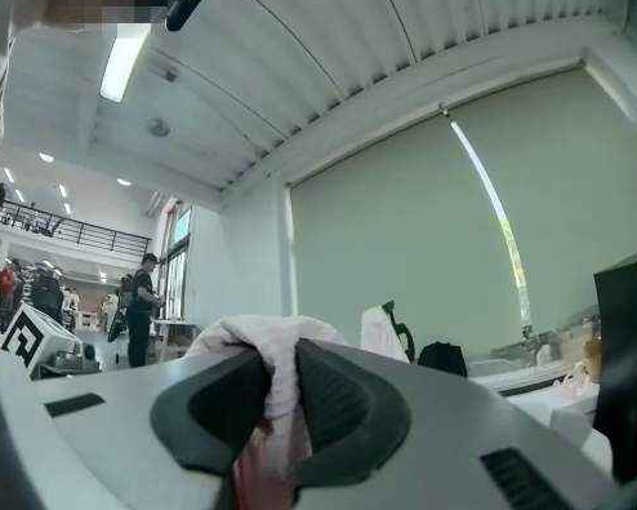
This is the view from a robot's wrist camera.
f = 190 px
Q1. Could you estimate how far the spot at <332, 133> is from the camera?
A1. About 5.6 feet.

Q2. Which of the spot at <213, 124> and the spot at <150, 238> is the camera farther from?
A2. The spot at <150, 238>.

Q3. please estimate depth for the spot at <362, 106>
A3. About 4.9 feet.

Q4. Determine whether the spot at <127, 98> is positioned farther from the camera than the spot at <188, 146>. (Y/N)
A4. N.

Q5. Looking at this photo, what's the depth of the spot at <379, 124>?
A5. About 5.1 feet.

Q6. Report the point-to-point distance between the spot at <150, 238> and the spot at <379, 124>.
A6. About 27.7 feet.

